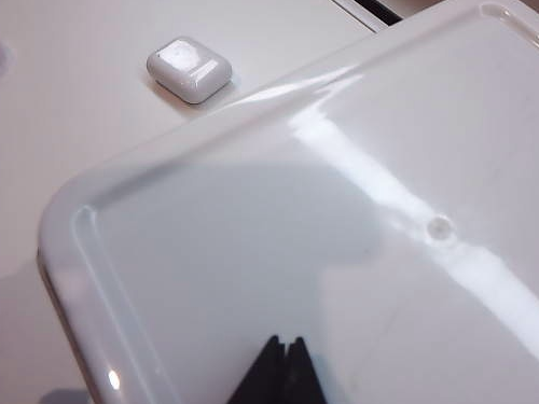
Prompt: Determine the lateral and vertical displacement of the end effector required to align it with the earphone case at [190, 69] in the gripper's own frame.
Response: 98 mm left, 40 mm down.

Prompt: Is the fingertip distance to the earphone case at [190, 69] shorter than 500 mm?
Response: Yep.

